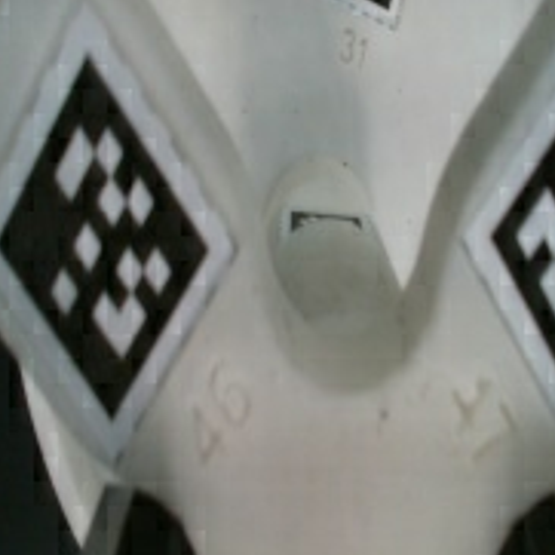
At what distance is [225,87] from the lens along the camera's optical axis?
0.164 m

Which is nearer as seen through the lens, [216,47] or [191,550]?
[191,550]

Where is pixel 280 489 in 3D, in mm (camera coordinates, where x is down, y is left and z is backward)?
(17, 0, -68)

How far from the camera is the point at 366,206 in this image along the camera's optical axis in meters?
0.157

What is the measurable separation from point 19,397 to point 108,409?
13.9 centimetres

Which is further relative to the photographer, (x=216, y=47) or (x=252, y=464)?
(x=216, y=47)

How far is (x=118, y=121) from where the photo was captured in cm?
5.7

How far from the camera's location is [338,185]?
0.151m

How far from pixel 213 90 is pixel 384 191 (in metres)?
0.063

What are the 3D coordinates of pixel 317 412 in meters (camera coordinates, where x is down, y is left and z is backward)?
(0.010, -0.005, -0.065)

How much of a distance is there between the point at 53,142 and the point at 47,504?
15.7 cm

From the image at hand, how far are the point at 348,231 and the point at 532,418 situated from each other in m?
0.062

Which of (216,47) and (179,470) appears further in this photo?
(216,47)

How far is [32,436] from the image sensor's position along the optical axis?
187mm

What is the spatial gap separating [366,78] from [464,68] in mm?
34

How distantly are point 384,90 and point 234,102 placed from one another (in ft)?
0.170

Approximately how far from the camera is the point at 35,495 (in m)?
0.191

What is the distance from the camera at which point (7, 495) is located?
19.0cm

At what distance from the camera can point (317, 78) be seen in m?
0.164

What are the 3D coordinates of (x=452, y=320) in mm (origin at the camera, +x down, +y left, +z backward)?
(3, -22, -61)

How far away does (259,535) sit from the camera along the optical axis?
7.0cm
